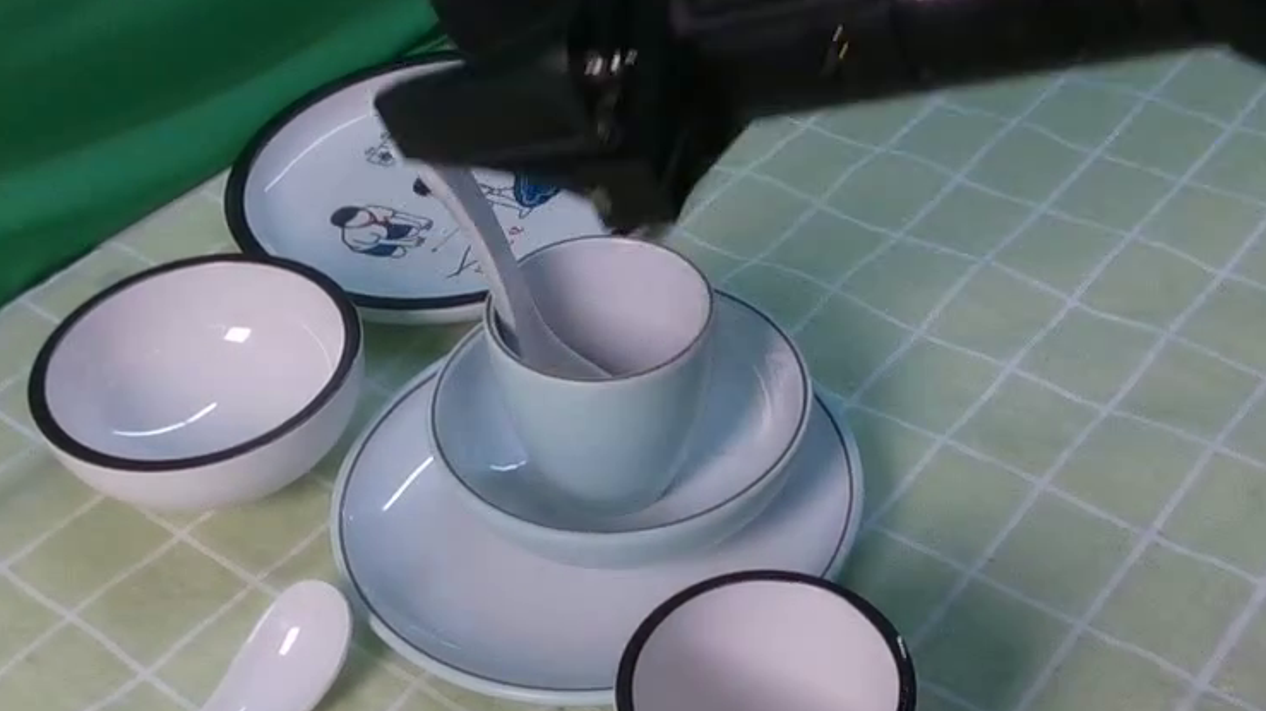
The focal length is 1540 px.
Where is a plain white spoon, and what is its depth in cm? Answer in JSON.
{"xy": [290, 660], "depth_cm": 48.8}
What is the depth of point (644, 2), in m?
0.356
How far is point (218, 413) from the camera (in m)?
0.566
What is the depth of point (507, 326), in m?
0.484
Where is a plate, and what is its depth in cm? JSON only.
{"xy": [509, 621], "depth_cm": 50.3}
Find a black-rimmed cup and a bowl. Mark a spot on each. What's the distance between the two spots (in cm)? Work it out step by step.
Black-rimmed cup: pixel (770, 681), depth ≈ 43.0 cm
Bowl: pixel (197, 369), depth ≈ 57.3 cm
Offset in the image plane ≈ 22.5 cm
Depth offset = 57.3 - 43.0 = 14.3 cm
Total distance = √(offset in the image plane² + depth offset²) = √(22.5² + 14.3²) = 26.7 cm
